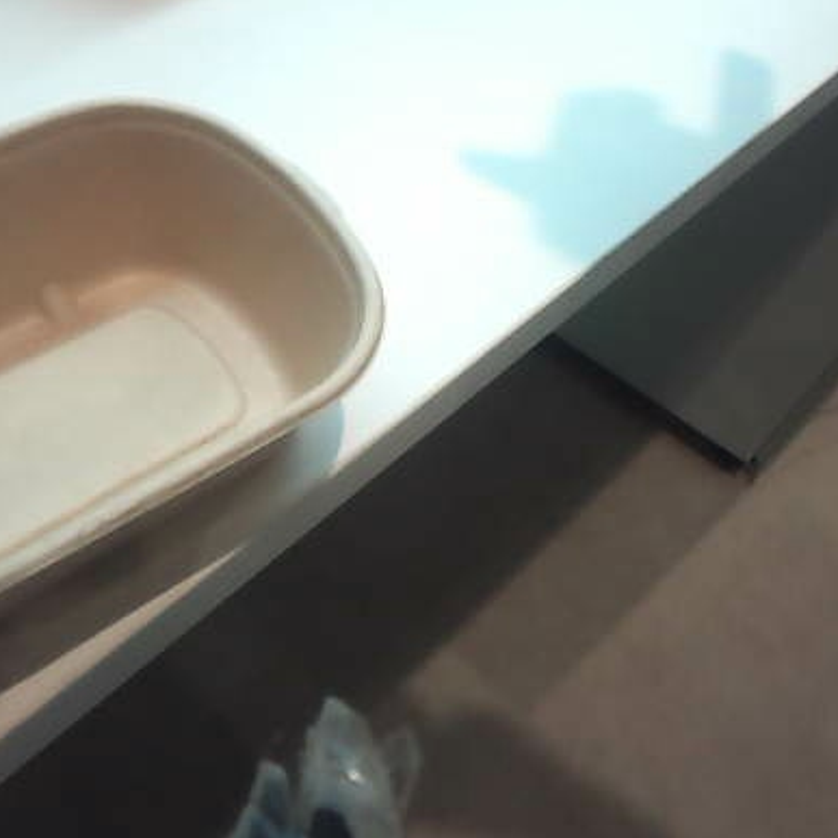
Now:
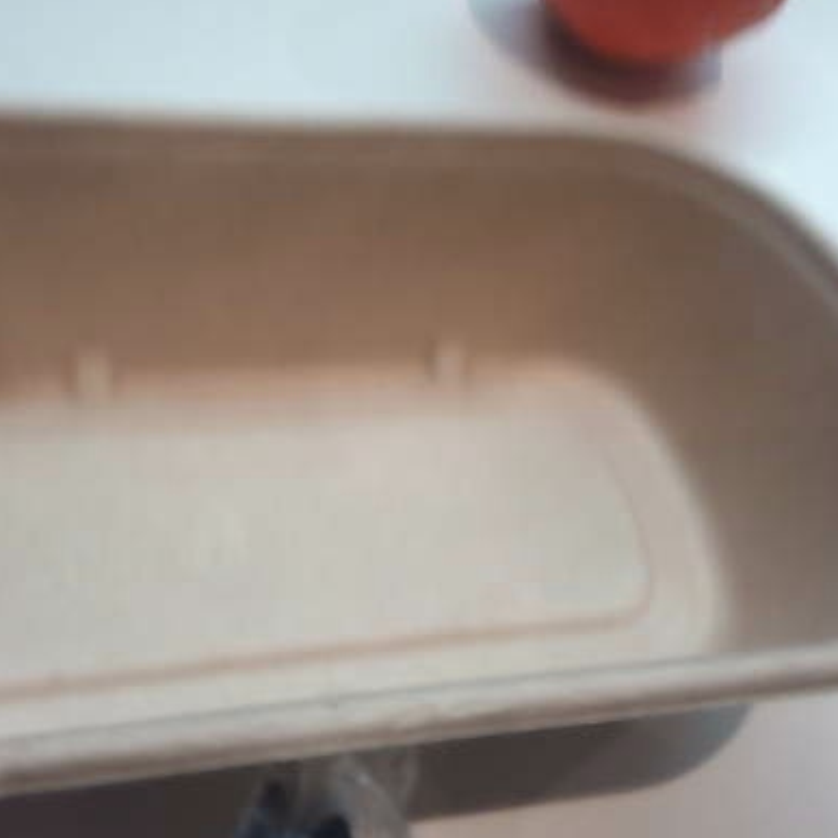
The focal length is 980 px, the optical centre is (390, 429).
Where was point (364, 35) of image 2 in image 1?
out of view
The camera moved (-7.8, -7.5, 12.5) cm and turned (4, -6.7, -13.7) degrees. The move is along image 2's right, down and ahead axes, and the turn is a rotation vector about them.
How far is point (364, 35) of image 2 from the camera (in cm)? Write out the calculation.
Match in image 1: out of view, so can't triangulate
Depth by eye ≈ 26.4 cm
